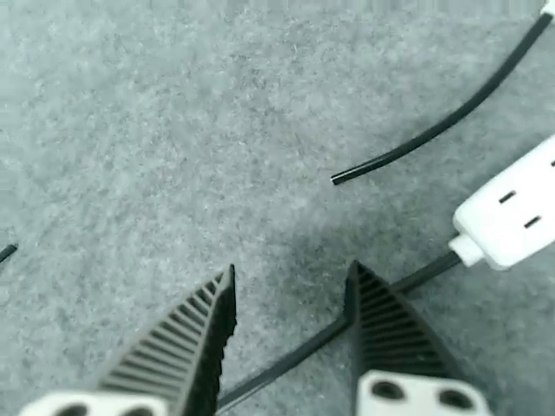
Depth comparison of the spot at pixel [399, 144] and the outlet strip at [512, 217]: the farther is the spot at pixel [399, 144].
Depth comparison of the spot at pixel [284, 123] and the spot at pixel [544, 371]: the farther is the spot at pixel [284, 123].
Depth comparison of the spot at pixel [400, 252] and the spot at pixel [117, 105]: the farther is the spot at pixel [117, 105].
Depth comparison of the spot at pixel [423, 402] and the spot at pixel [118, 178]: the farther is the spot at pixel [118, 178].
